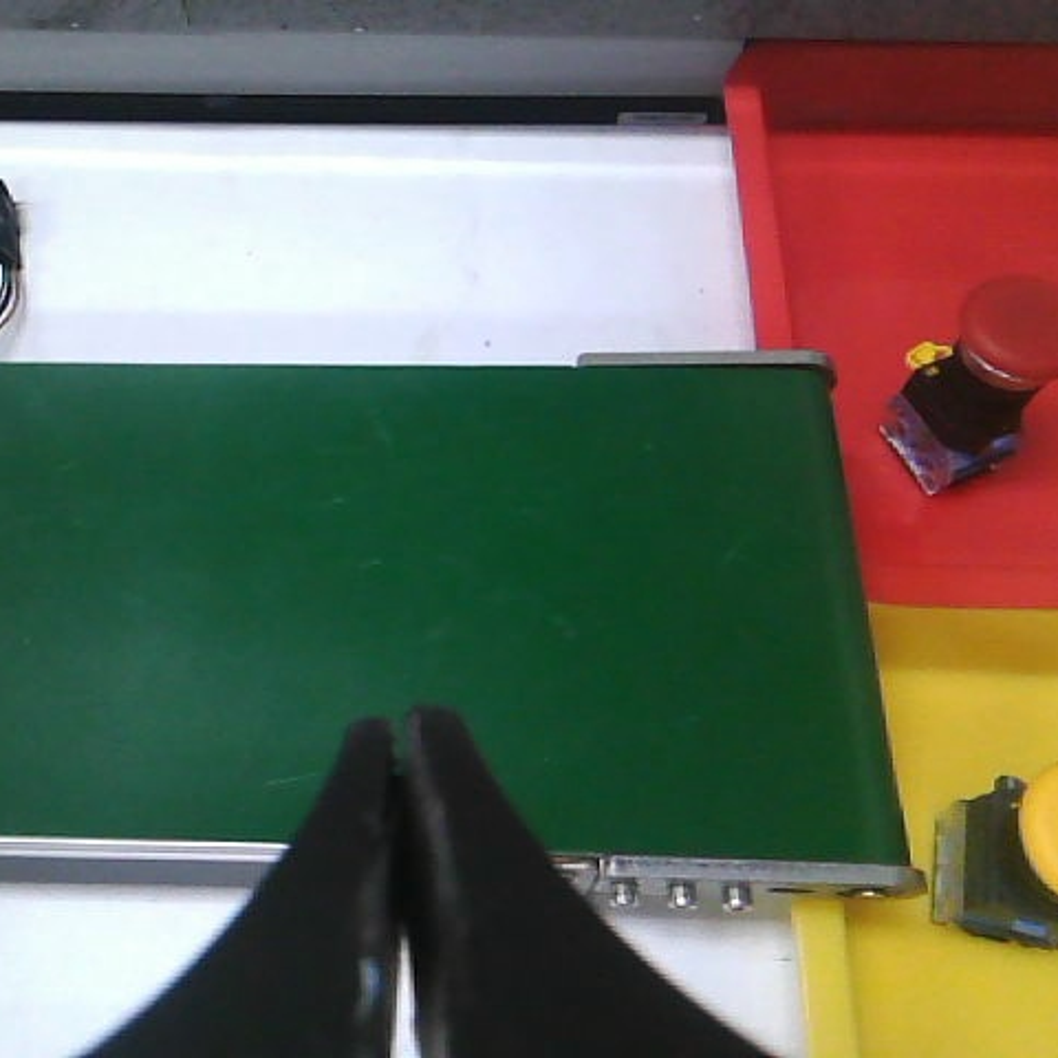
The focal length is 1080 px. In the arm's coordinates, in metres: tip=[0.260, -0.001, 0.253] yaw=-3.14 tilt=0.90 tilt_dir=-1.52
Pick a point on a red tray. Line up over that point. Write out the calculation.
Red tray: pixel (911, 175)
Where the gripper would land: (466, 996)
Error right in the picture ≈ 0.198 m
Error up in the picture ≈ 0.317 m
Picture right, in the arm's axes = (cos(yaw), sin(yaw)) = (cos(-3.14), sin(-3.14)) = (-1.000, -0.002)
Picture up, in the arm's axes = (-sin(yaw), cos(yaw)) = (0.002, -1.000)
Move = error right * picture right + error up * picture up = 0.198 * (-1.000, -0.002) + 0.317 * (0.002, -1.000) = (-0.197, -0.317) m
New position = tip + move = (0.260, -0.001) + (-0.197, -0.317) = (0.063, -0.318) m
Length of the move = sqrt((-0.197)^2 + (-0.317)^2) = 0.373 m
Already lined up (within 0.02 m)? 0.373 >= 0.02, so no
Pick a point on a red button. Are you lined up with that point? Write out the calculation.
Red button: pixel (1028, 329)
Where the gripper would land: (466, 996)
Error right in the picture ≈ 0.177 m
Error up in the picture ≈ 0.180 m
Picture right, in the arm's axes = (cos(yaw), sin(yaw)) = (cos(-3.14), sin(-3.14)) = (-1.000, -0.002)
Picture up, in the arm's axes = (-sin(yaw), cos(yaw)) = (0.002, -1.000)
Move = error right * picture right + error up * picture up = 0.177 * (-1.000, -0.002) + 0.180 * (0.002, -1.000) = (-0.177, -0.180) m
New position = tip + move = (0.260, -0.001) + (-0.177, -0.180) = (0.083, -0.181) m
Length of the move = sqrt((-0.177)^2 + (-0.180)^2) = 0.252 m
Lined up (within 0.02 m)? 0.252 >= 0.02, so no
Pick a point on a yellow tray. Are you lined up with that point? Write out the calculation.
Yellow tray: pixel (992, 693)
Where the gripper would land: (466, 996)
Error right in the picture ≈ 0.172 m
Error up in the picture ≈ 0.095 m
Picture right, in the arm's axes = (cos(yaw), sin(yaw)) = (cos(-3.14), sin(-3.14)) = (-1.000, -0.002)
Picture up, in the arm's axes = (-sin(yaw), cos(yaw)) = (0.002, -1.000)
Move = error right * picture right + error up * picture up = 0.172 * (-1.000, -0.002) + 0.095 * (0.002, -1.000) = (-0.172, -0.095) m
New position = tip + move = (0.260, -0.001) + (-0.172, -0.095) = (0.088, -0.096) m
Length of the move = sqrt((-0.172)^2 + (-0.095)^2) = 0.196 m
Lined up (within 0.02 m)? 0.196 >= 0.02, so no
